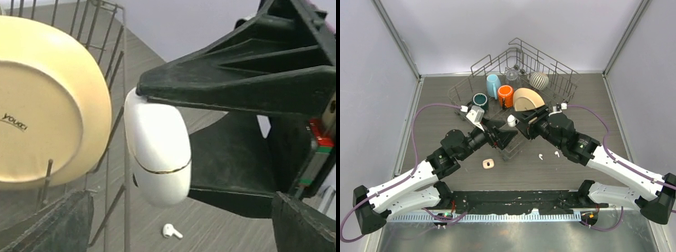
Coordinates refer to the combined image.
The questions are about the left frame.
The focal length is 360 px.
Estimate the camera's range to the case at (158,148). The depth is 13.4 cm.
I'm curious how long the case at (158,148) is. close to 4.2 cm
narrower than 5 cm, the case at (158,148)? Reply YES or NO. YES
